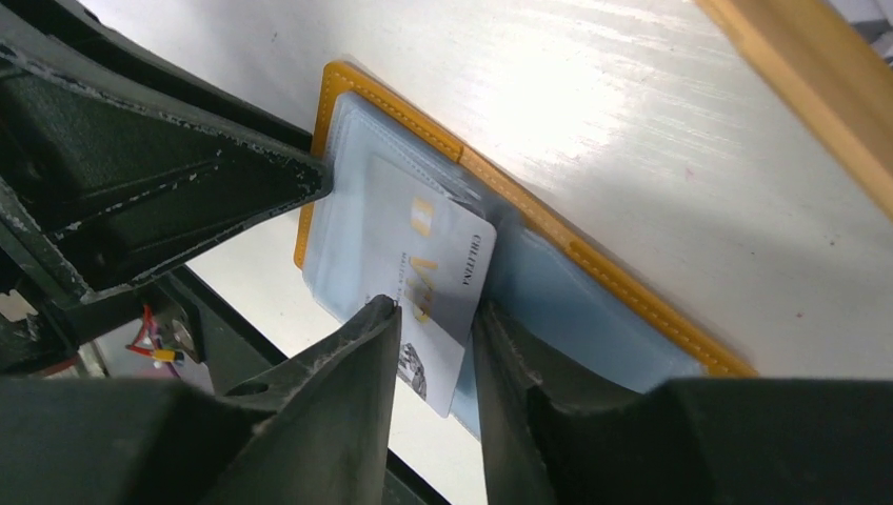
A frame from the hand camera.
How far apart are the fingertips and the pale credit card at (429,241) in metres? Just the number. Answer: 0.02
Can you tell me the distance from the gripper's fingers to the card holder at (556,284) in metres? Just the number. Answer: 0.04
